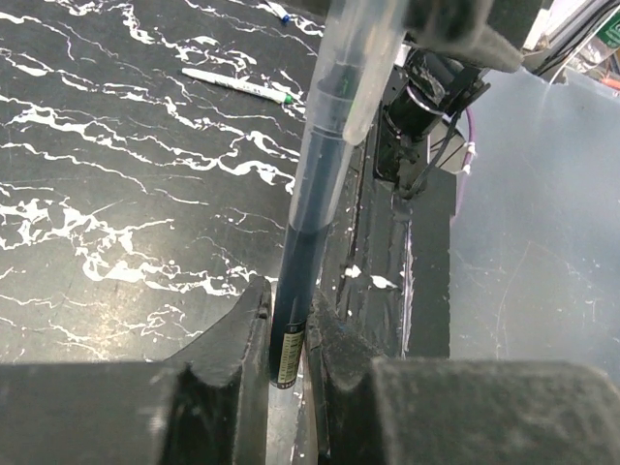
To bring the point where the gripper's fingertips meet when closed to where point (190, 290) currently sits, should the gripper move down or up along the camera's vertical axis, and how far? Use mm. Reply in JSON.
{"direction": "down", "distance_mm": 33}

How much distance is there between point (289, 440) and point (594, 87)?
81.3 centimetres

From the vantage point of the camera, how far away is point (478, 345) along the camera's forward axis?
46.0 cm

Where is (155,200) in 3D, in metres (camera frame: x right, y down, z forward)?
(-0.151, -0.032, 0.402)

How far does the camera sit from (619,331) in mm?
544

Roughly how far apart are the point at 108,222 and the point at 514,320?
0.452 m

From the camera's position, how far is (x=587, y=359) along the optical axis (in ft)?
1.664

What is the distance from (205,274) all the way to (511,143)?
489 mm

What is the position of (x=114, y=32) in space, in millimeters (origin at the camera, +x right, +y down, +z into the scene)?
(-223, -229, 468)

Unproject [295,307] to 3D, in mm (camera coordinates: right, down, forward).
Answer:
(-4, 19, 106)

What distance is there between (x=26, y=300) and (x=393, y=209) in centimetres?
37.9

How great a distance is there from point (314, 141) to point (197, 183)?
363 millimetres

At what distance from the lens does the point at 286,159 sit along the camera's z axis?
47.5cm

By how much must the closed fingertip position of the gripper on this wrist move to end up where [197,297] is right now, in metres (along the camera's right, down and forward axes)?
(-0.094, 0.040, 0.228)

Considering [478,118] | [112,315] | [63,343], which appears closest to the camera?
[63,343]

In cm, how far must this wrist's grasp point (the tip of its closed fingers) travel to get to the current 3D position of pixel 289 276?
5.0

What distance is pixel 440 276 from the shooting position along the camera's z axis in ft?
1.570

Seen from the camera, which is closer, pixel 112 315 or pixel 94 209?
pixel 112 315

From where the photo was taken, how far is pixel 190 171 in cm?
42.7

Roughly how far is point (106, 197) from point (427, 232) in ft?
1.151

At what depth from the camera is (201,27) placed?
0.515 m

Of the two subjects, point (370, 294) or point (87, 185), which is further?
point (370, 294)

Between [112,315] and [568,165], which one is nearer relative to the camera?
[112,315]

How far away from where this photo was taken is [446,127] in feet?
1.919

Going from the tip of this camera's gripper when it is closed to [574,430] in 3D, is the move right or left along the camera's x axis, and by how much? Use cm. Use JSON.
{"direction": "right", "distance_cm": 2.8}

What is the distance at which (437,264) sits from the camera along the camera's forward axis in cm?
48.4

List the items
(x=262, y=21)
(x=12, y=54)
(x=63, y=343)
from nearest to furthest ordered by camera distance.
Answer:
1. (x=63, y=343)
2. (x=12, y=54)
3. (x=262, y=21)
